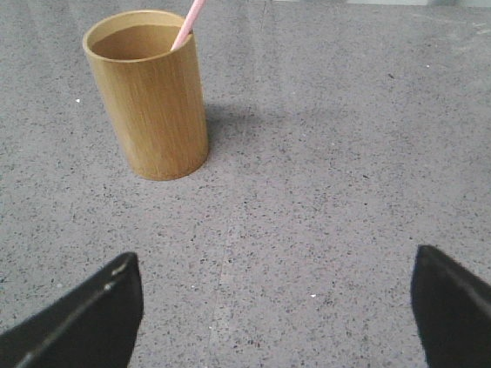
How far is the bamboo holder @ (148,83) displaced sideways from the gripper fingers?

Maybe 98 millimeters left.

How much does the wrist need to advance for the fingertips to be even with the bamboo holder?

That'd be 218 millimeters.

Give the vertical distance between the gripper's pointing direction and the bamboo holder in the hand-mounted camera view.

You need 16 millimeters up.

